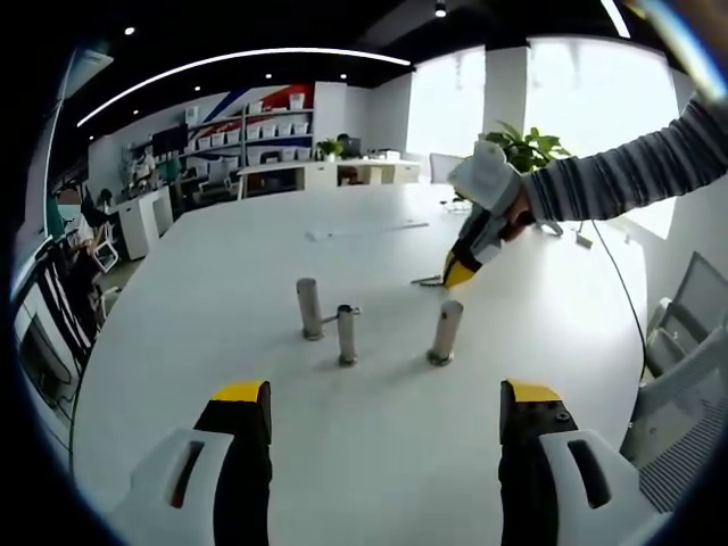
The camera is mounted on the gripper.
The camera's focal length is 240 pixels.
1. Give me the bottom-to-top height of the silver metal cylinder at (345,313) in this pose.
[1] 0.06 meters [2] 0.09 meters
[1]
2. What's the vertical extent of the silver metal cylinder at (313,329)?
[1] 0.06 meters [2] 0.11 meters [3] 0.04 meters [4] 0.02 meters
[1]
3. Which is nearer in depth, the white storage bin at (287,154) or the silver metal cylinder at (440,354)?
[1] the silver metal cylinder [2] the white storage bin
[1]
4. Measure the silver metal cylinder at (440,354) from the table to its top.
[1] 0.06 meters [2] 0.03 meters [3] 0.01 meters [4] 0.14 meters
[1]
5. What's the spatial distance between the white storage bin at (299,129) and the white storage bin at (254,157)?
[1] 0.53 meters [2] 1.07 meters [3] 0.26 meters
[2]
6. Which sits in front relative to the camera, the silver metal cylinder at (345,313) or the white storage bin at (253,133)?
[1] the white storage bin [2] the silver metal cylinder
[2]
